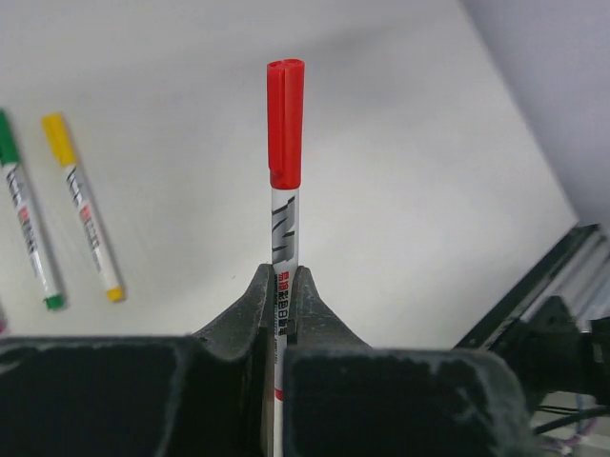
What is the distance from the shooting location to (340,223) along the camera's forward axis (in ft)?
1.193

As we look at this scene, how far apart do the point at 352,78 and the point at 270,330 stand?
1.282 feet

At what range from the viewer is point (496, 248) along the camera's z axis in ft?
1.516

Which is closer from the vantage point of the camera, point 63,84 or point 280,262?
point 280,262

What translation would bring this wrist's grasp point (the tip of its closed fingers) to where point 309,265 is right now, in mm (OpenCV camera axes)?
(4, 12, 187)

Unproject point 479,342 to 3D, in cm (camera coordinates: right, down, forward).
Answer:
(19.6, 12.4, 41.2)

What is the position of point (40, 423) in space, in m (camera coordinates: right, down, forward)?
(-0.021, 0.016, 0.030)

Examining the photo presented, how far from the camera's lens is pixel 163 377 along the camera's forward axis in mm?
32

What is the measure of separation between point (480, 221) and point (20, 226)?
0.461m

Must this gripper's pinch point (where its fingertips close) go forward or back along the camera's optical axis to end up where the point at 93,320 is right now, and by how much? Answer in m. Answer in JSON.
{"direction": "forward", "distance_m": 0.101}

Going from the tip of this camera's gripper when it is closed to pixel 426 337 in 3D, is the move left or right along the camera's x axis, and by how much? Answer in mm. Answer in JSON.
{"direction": "right", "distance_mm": 123}

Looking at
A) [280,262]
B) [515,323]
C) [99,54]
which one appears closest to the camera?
[280,262]

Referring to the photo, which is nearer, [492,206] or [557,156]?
[492,206]

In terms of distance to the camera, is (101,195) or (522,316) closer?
(101,195)

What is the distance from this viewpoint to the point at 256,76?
14.22 inches

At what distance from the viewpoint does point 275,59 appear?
0.377 metres

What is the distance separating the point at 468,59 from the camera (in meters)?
0.539

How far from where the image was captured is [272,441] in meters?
0.089

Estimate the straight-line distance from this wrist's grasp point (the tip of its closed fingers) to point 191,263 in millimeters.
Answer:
166

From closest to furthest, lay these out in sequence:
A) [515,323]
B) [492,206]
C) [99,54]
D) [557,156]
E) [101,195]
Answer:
[101,195] < [99,54] < [515,323] < [492,206] < [557,156]

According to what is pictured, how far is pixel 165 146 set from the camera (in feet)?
0.995

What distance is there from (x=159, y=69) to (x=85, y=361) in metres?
0.338

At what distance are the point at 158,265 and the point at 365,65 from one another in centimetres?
32.5

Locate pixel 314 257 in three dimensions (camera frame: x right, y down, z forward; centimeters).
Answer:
(0.9, 2.4, 34.1)

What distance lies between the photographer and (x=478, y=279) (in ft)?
1.426

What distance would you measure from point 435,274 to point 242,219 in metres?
0.220

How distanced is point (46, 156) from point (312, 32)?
293 mm
